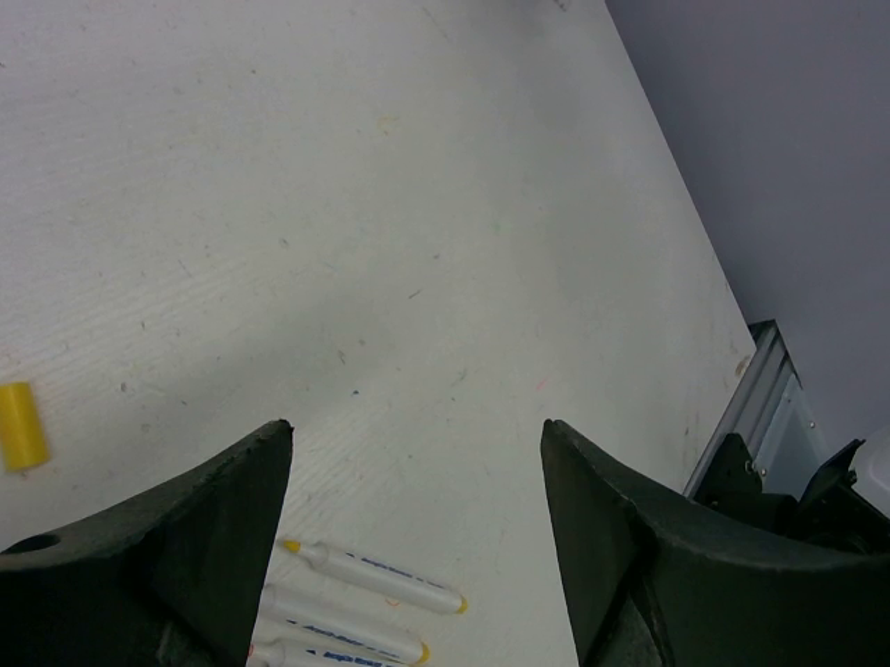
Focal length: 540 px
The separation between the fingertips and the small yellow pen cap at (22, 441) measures 0.157 metres.
